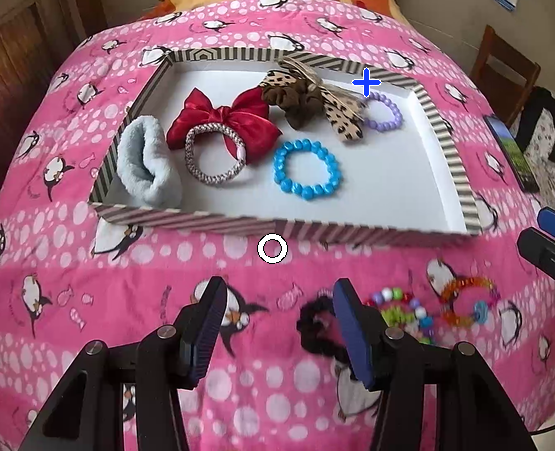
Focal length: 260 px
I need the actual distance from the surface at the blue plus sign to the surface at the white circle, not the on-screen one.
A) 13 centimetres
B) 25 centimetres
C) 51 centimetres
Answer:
B) 25 centimetres
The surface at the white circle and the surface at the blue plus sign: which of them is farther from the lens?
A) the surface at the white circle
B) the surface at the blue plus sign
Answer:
B) the surface at the blue plus sign
